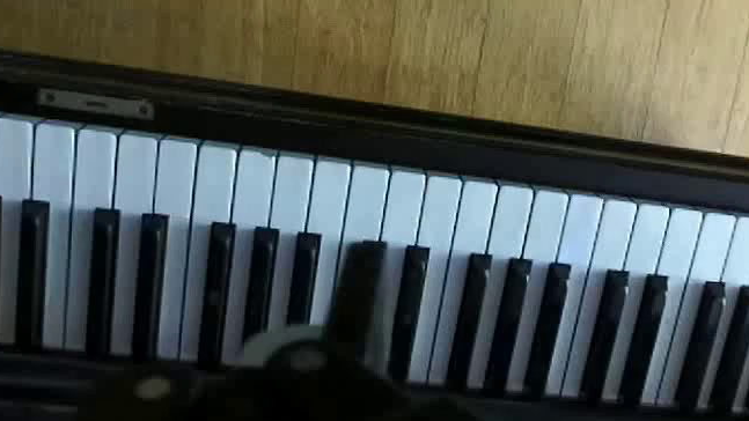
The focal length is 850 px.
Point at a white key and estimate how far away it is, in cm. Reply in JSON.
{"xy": [137, 146], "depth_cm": 51.8}
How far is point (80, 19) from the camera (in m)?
1.22
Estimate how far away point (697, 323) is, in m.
0.59
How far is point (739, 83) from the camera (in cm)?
134.3
